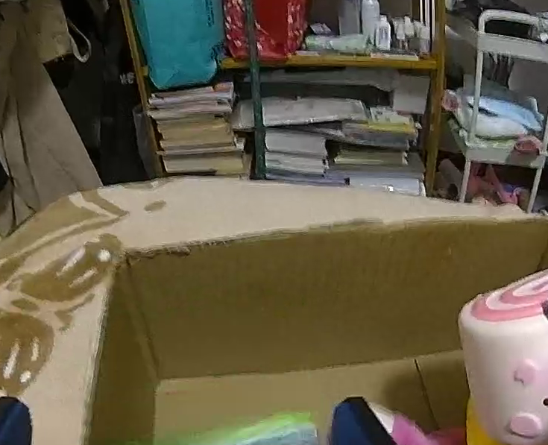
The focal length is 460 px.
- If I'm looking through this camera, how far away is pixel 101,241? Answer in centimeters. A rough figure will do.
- The camera is 41cm from pixel 101,241.
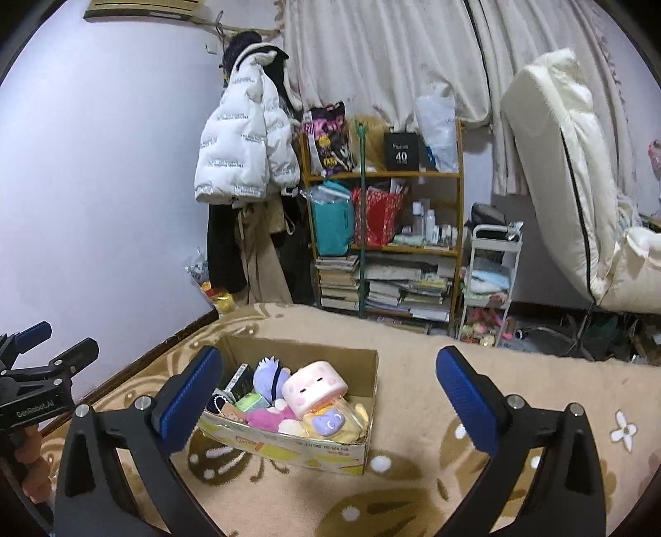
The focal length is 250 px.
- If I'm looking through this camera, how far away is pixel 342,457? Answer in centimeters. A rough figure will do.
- The camera is 23cm from pixel 342,457.
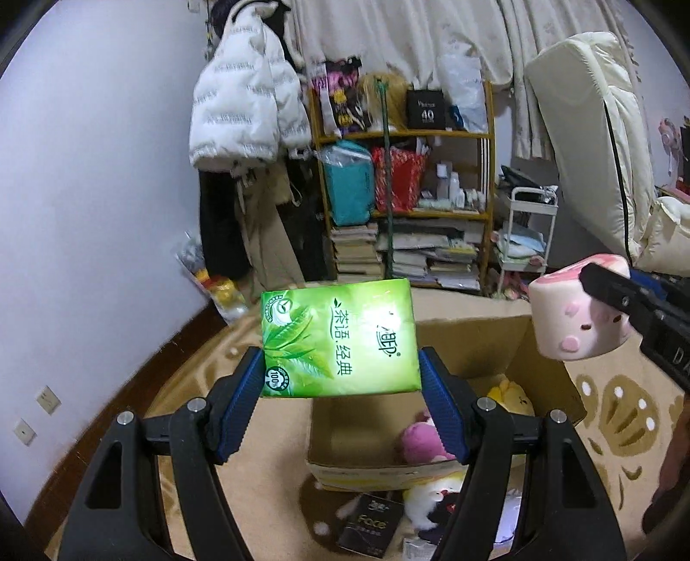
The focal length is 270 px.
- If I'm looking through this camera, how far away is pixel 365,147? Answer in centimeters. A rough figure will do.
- The camera is 93cm from pixel 365,147.
